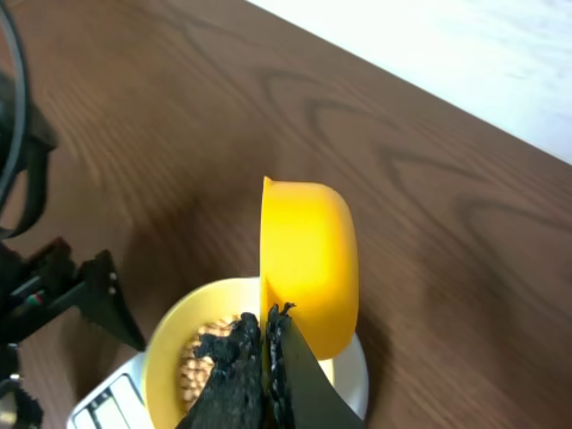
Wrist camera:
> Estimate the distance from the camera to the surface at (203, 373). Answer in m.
0.262 metres.
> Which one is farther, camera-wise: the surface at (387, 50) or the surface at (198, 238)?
The surface at (387, 50).
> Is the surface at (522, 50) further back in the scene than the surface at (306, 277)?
Yes.
